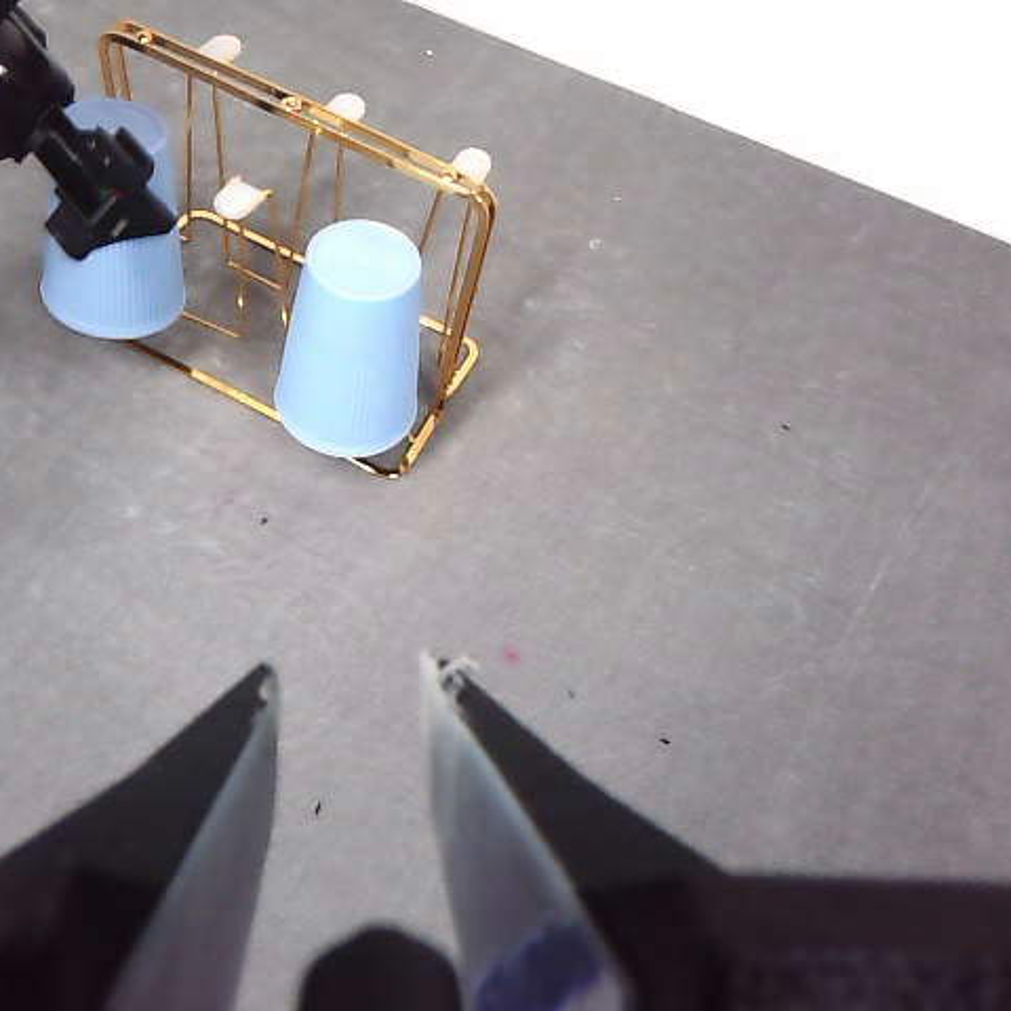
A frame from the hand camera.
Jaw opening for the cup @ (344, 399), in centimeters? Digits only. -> 6.7
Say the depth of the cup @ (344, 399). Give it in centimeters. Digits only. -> 48.8
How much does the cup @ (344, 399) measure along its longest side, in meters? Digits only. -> 0.125
